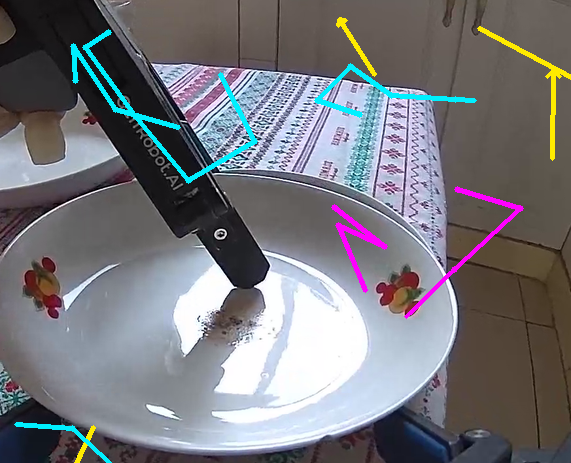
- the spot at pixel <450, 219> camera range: 1158mm.
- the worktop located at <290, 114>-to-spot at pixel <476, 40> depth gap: 442mm.
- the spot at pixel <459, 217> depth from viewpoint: 1146mm.
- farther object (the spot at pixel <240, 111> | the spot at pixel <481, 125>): The spot at pixel <481, 125>.
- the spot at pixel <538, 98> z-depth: 922mm.
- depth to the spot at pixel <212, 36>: 1028mm.
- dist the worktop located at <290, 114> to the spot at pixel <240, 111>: 47mm.
